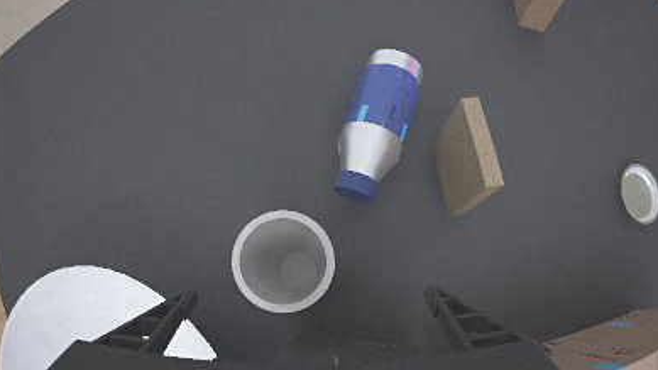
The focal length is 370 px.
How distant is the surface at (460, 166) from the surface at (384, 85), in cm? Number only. 8.3
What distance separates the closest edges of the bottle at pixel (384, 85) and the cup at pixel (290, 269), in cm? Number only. 3.8
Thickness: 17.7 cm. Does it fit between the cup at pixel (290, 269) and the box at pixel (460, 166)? Nope.
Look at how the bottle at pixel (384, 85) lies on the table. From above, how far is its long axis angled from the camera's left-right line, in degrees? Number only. 71
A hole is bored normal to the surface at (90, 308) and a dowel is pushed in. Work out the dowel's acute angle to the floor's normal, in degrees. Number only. 59
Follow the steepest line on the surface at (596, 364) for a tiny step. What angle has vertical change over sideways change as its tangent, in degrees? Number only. 90
